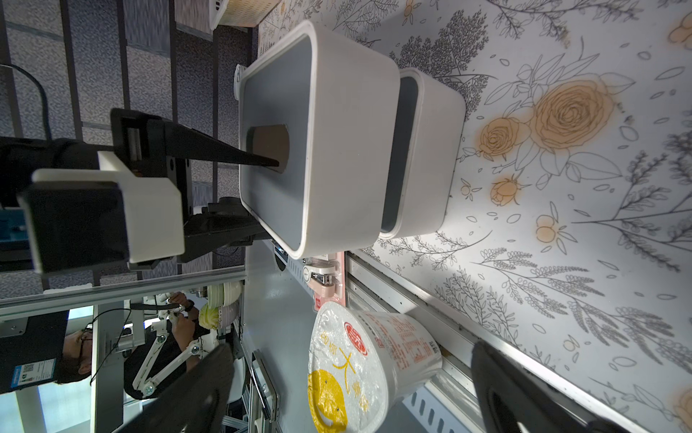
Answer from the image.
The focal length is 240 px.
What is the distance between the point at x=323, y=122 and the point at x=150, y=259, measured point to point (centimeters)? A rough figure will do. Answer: It comes to 10 centimeters.
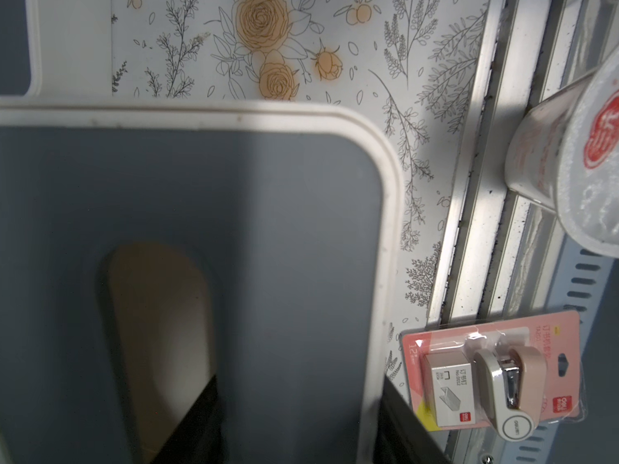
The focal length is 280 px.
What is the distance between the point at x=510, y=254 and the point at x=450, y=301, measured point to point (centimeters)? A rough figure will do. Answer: It comes to 6 centimeters.
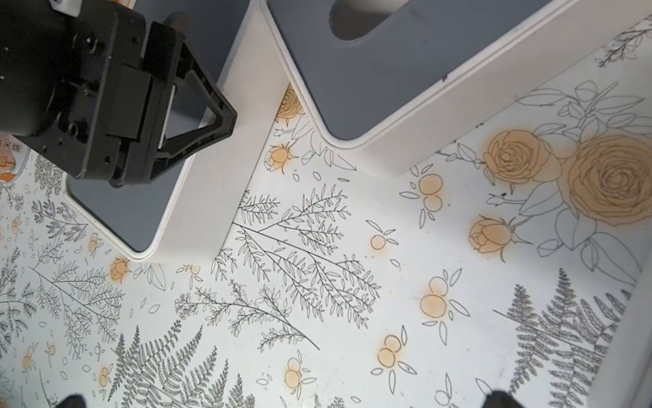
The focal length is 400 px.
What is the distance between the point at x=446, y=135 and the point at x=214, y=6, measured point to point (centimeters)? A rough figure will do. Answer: It comes to 16 centimeters.
